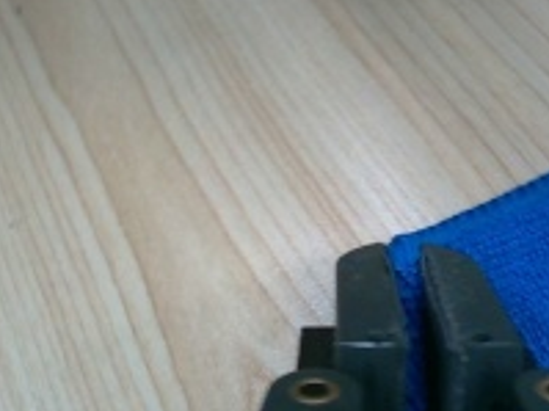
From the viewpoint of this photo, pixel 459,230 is 122 millimetres away.
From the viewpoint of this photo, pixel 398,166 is 132 millimetres away.
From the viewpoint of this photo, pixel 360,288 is 86 millimetres away.
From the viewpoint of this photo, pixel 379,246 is 114 millimetres away.
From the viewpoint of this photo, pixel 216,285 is 121 millimetres away.
